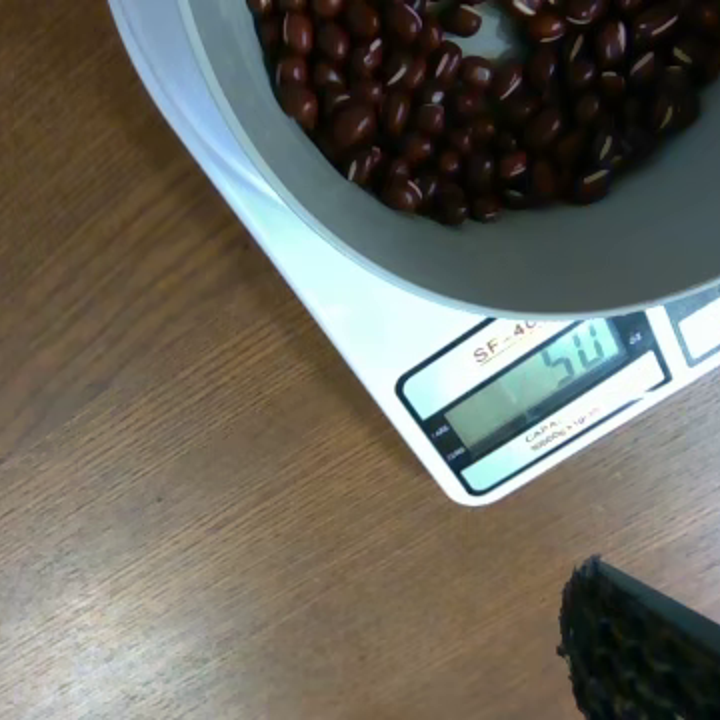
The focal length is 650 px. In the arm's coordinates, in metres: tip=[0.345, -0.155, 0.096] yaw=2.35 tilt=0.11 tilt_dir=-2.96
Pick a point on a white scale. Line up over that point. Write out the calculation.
White scale: at (499, 391)
Going straight down, the gripper lands at: (248, 346)
Offset right in the picture ≈ 0.071 m
Offset up in the picture ≈ -0.007 m
Picture right, in the arm's axes = (cos(yaw), sin(yaw)) = (cos(2.35), sin(2.35)) = (-0.703, 0.711)
Picture up, in the arm's axes = (-sin(yaw), cos(yaw)) = (-0.711, -0.703)
Move = offset right · picture right + offset up · picture up = 0.071 · (-0.703, 0.711) + (-0.007) · (-0.711, -0.703) = (-0.045, 0.055) m
Target = tip + move = (0.345, -0.155) + (-0.045, 0.055) = (0.300, -0.100) m
Length of the move = √((-0.045)² + 0.055²) = 0.071 m
Lined up before moving (within 0.02 m)? 0.071 ≥ 0.02, so no
